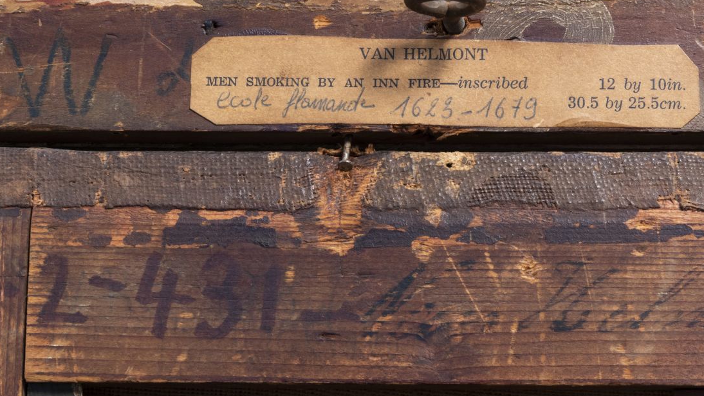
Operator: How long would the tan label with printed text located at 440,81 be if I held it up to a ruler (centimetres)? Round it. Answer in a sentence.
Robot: Measured end to end, the tan label with printed text located at 440,81 is approximately 11 cm.
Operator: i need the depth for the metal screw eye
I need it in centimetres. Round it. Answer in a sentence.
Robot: The image puts the metal screw eye at a depth of 26 cm.
